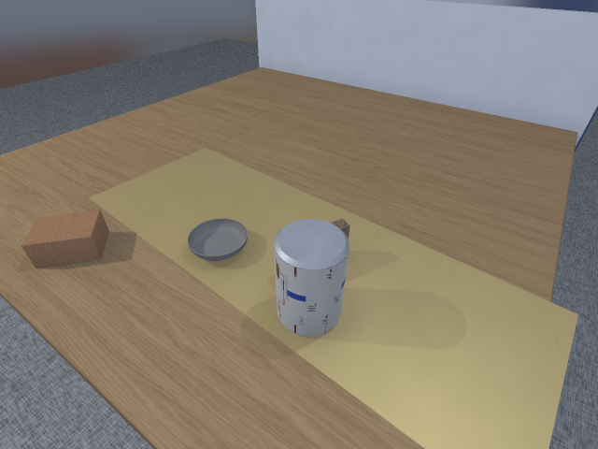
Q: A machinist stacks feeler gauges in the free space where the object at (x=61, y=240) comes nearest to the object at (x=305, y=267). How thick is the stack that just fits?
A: 254 mm.
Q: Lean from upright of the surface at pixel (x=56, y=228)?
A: 90°.
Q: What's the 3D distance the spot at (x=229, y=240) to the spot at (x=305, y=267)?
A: 210 mm.
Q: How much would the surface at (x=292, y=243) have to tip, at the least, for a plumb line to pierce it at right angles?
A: 0°.
